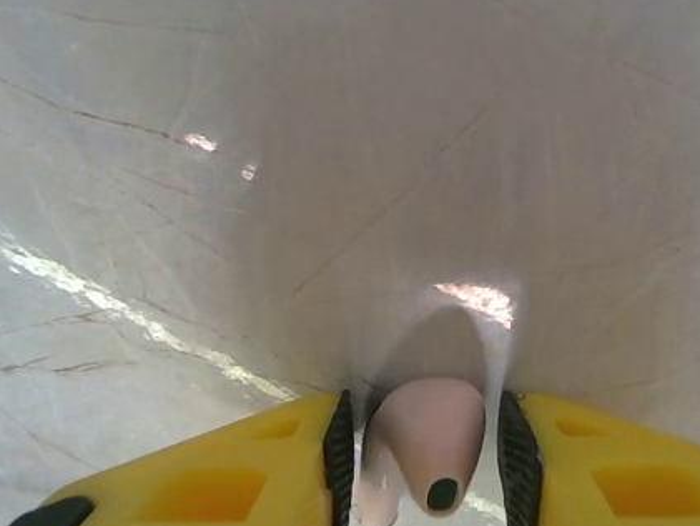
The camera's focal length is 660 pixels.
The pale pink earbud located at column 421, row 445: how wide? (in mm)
Looks like 16 millimetres.

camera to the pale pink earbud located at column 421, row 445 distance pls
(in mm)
The pale pink earbud located at column 421, row 445 sits about 84 millimetres away.

